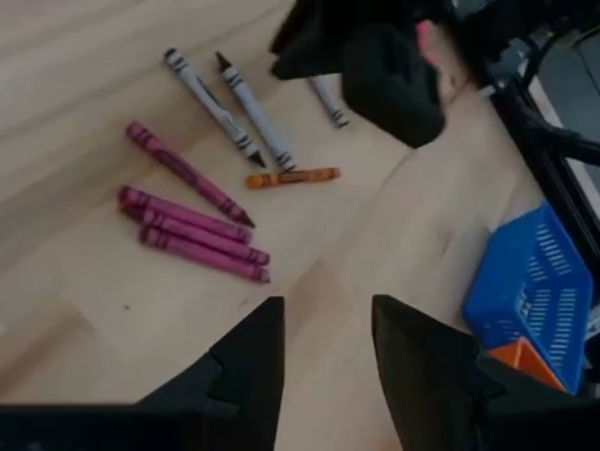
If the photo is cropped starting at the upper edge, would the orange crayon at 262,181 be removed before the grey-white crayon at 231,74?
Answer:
no
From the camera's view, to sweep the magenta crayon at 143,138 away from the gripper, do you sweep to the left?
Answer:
yes
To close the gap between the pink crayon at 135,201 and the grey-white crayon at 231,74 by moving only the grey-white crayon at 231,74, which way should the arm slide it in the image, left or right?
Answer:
left
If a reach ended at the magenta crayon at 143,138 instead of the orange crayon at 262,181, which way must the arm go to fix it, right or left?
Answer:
right
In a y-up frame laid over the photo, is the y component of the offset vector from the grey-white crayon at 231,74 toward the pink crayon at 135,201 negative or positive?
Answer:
negative
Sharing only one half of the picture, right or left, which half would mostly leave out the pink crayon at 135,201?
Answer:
right
